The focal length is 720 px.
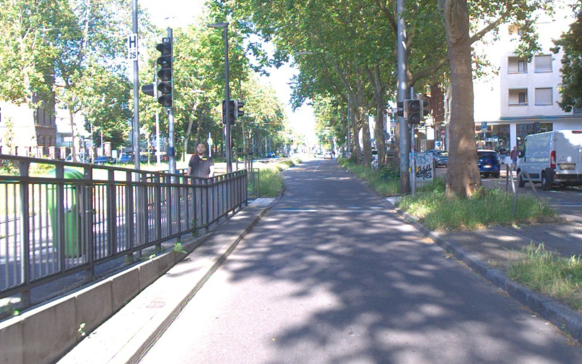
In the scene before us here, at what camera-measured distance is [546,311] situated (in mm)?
6882

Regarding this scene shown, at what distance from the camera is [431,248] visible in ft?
40.4

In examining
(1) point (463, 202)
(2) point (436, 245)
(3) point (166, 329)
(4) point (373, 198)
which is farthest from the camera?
(4) point (373, 198)

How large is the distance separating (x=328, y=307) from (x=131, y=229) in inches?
88.8

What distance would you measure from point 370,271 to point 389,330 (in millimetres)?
3389

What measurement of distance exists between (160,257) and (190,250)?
1763mm

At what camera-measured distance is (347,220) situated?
1728cm

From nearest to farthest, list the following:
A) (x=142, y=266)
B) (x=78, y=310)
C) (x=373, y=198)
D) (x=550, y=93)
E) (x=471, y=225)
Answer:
(x=78, y=310)
(x=142, y=266)
(x=471, y=225)
(x=373, y=198)
(x=550, y=93)

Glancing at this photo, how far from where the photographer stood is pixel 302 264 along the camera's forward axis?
1034cm

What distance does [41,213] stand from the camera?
17.2 feet

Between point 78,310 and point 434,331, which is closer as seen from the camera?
point 78,310

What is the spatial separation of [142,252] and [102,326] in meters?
2.31

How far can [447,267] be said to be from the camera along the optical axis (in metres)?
10.2

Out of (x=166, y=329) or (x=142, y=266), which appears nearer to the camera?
(x=166, y=329)

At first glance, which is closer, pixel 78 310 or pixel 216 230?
pixel 78 310

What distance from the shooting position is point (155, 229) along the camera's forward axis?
8985 mm

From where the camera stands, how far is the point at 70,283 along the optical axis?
626 cm

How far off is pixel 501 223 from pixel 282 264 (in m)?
5.29

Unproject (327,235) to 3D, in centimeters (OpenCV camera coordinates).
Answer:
(74, 101, 1426)

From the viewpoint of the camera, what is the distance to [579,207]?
18566mm

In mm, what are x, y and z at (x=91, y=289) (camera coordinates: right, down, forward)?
(-1632, 840, 6038)

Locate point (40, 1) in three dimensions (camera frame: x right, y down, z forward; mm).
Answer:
(-21119, -14504, 61556)

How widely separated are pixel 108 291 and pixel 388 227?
10065mm
